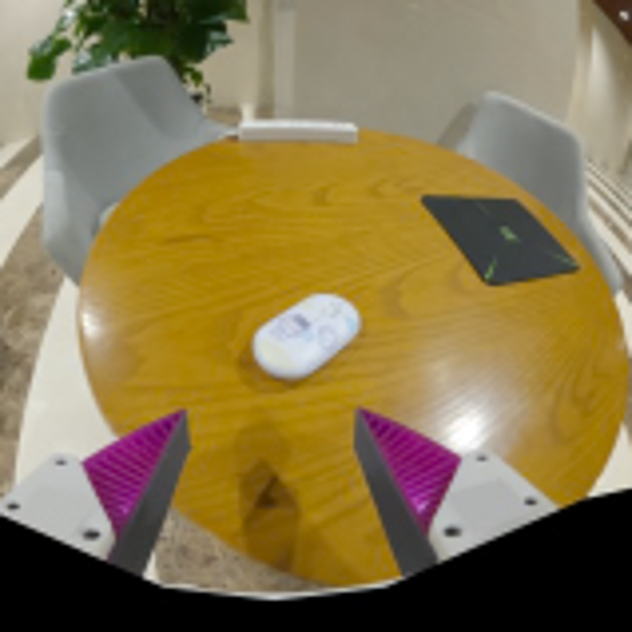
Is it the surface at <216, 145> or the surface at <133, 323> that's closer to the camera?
The surface at <133, 323>

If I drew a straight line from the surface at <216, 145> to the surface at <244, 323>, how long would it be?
43.2 centimeters

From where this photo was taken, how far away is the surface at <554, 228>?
52.8 centimeters

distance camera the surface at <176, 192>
45.5 centimeters

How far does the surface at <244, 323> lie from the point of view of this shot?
31.7 centimeters

